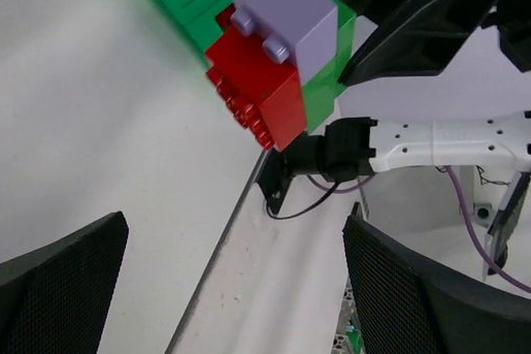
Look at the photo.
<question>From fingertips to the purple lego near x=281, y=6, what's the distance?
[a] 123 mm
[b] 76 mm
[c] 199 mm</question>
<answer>b</answer>
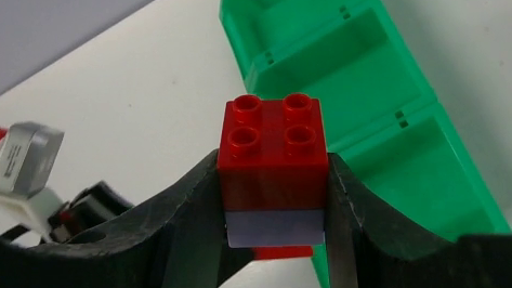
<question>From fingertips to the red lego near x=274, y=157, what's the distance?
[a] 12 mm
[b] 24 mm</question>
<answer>b</answer>
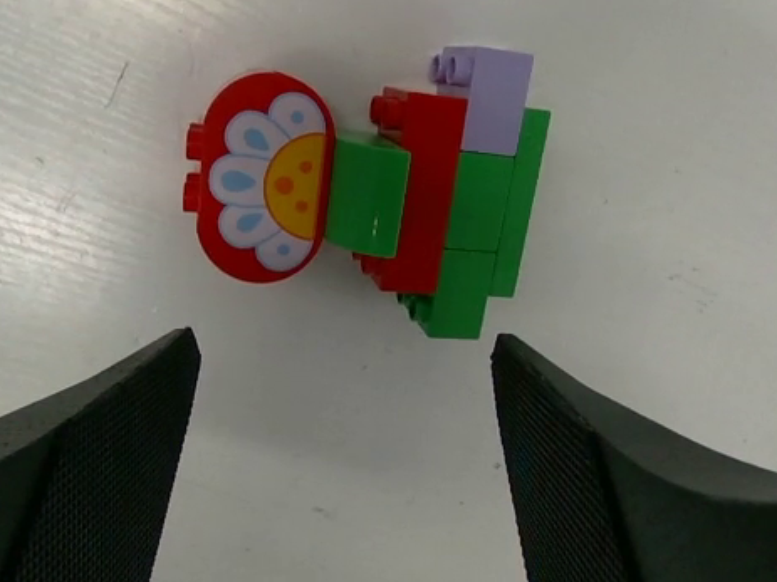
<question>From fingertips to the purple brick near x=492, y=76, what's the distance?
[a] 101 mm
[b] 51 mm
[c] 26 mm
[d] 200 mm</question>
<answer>a</answer>
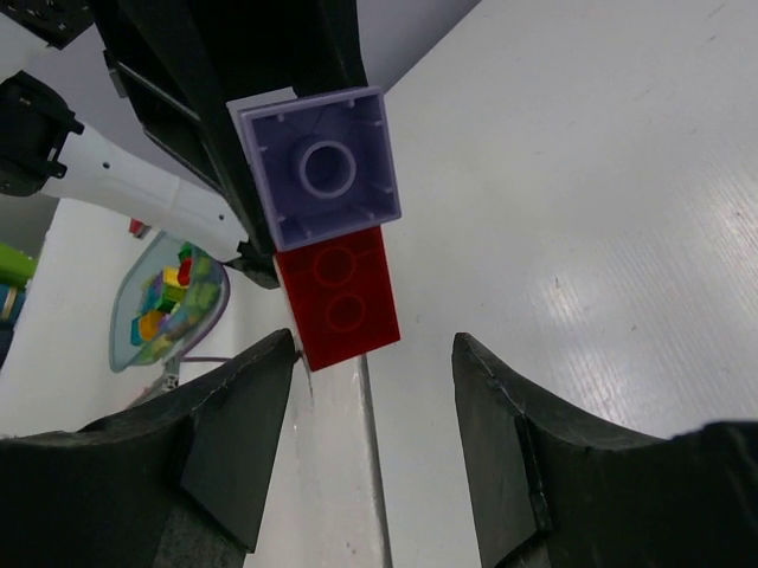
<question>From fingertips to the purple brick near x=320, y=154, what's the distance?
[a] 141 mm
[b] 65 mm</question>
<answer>b</answer>
